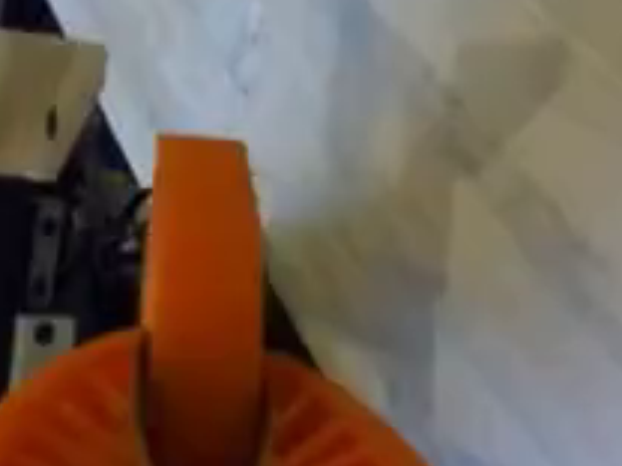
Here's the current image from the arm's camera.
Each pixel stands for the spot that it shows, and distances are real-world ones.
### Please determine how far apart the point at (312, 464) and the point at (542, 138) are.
204mm

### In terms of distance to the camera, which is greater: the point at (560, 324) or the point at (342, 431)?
the point at (560, 324)

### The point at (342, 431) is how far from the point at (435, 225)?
234mm

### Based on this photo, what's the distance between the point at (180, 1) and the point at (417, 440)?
312mm

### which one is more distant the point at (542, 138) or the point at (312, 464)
the point at (542, 138)

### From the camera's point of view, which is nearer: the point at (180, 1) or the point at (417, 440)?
the point at (417, 440)

